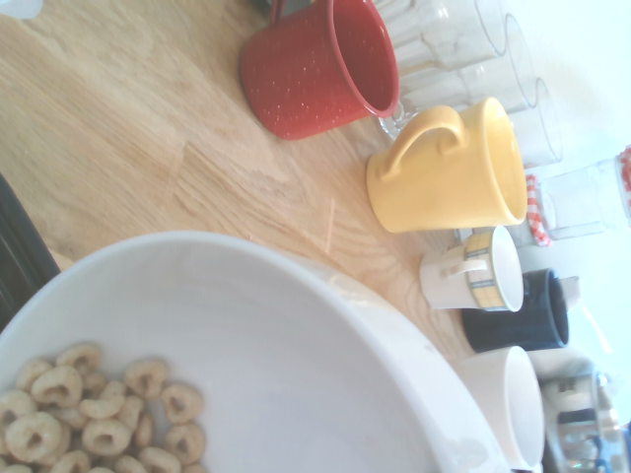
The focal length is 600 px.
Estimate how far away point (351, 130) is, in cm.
51.6
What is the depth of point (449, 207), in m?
0.479
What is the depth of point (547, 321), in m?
0.598
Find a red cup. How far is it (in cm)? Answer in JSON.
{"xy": [318, 71], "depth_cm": 36.0}
